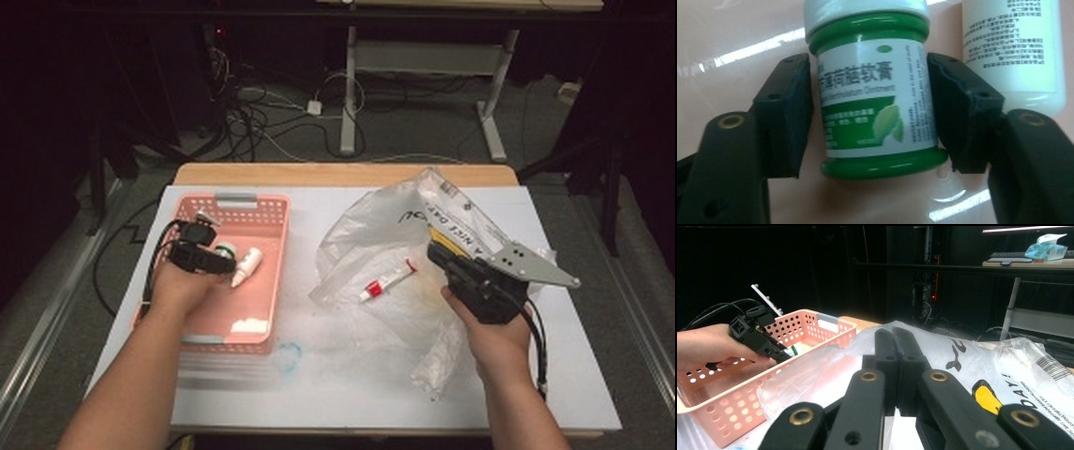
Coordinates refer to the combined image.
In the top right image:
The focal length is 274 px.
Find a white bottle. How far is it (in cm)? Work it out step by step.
Location: (1014, 30)
Opposite edges: (962, 39), (1061, 31)
Size in the image = √((1061 - 962)² + (39 - 31)²) = 99 px
Actual size ≈ 3.2 cm
Depth = focal length · actual size / size in the image = 274 · 3.2 / 99 = 8.9 cm
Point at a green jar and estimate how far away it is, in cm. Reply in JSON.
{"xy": [873, 68], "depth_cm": 7.7}
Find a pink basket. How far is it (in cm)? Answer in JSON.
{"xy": [682, 18], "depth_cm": 11.0}
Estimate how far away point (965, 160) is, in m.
0.076
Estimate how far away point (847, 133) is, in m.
0.080
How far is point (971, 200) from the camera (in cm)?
10.7
